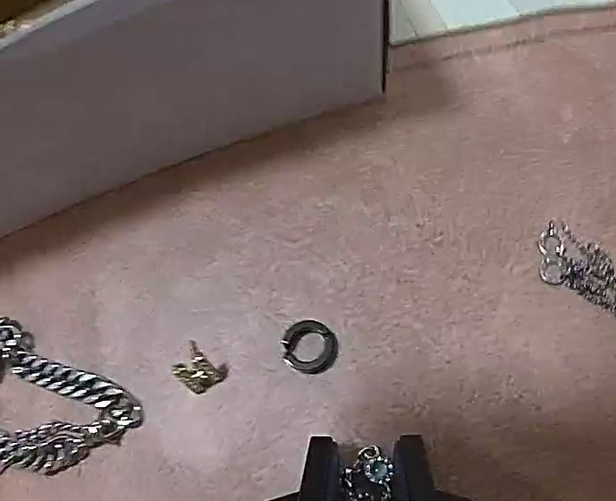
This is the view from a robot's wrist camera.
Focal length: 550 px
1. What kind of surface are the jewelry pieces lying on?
A soft, pinkish cloth surface
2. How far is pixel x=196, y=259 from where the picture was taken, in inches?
6.1
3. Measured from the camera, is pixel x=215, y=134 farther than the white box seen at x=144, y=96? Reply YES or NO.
YES.
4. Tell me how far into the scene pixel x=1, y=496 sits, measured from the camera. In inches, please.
5.4
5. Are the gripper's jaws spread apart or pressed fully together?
Spread apart, with jewelry between them
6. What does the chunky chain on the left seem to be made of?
Silver-coloured metal
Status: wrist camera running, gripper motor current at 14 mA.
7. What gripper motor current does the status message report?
The gripper motor current is reported as 14 mA.
